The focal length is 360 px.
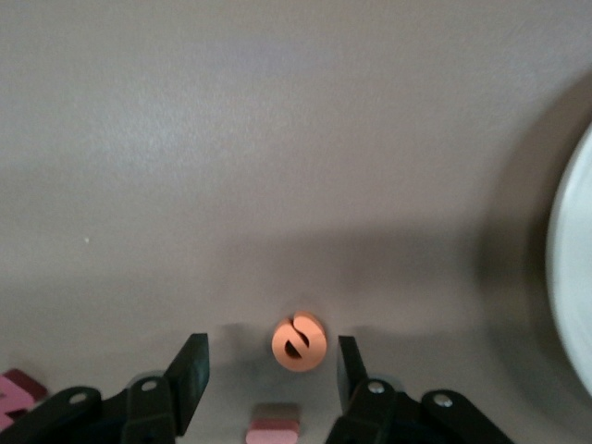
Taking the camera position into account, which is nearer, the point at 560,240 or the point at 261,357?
the point at 560,240

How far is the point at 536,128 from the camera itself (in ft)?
0.519

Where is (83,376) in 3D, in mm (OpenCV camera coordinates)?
(-110, 78, 181)

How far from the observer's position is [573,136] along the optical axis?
15.8 cm

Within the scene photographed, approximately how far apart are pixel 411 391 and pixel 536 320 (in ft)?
0.222

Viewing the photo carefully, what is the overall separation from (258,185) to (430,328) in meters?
0.106

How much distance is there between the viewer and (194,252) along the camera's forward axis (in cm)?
17.2

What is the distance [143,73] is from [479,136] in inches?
6.17

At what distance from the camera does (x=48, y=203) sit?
0.568 feet

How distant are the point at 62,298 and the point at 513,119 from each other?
23.1 cm

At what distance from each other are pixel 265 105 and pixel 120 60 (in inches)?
2.79

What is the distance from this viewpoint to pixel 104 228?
0.567ft

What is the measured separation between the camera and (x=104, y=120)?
0.552 feet

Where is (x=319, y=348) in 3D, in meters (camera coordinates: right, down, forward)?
(0.010, 0.059, 0.169)

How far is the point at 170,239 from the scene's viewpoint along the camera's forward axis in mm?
172

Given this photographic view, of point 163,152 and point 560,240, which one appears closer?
point 560,240

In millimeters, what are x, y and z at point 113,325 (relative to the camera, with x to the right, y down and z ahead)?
(-92, 51, 177)

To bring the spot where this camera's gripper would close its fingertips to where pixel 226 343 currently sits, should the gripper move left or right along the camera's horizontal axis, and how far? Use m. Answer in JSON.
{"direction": "left", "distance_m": 0.025}

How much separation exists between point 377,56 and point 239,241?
0.106 metres

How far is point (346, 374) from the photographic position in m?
0.126

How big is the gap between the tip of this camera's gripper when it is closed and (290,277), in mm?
36

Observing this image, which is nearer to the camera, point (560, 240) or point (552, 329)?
point (560, 240)

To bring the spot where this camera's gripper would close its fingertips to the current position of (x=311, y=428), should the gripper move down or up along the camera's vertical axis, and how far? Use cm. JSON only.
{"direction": "down", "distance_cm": 4.3}

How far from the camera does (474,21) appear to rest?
0.156 m

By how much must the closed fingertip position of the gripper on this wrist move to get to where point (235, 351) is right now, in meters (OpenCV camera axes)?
(-0.020, 0.004, 0.012)
